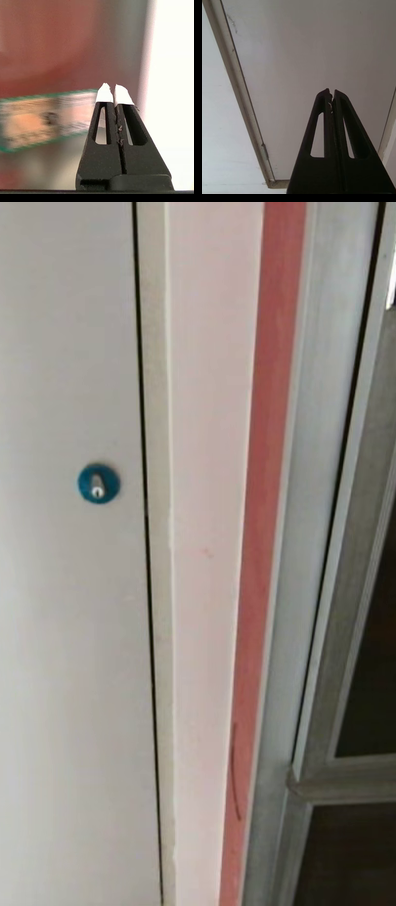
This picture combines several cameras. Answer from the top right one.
Euclidean distance pixel x=387, y=88 to the plain white door at x=316, y=52:
10.5 in
pixel x=253, y=16 depth value:
20.9 in
depth at the plain white door at x=316, y=52:
23.0 in
pixel x=387, y=88 vs pixel x=304, y=11 depth delta:
5.1 in
pixel x=256, y=27 distance to camera:
21.6 in
distance from camera to pixel x=367, y=22:
20.7 in
viewer distance to pixel x=203, y=30:
21.0 in
depth reading for pixel x=388, y=11:
20.0 in
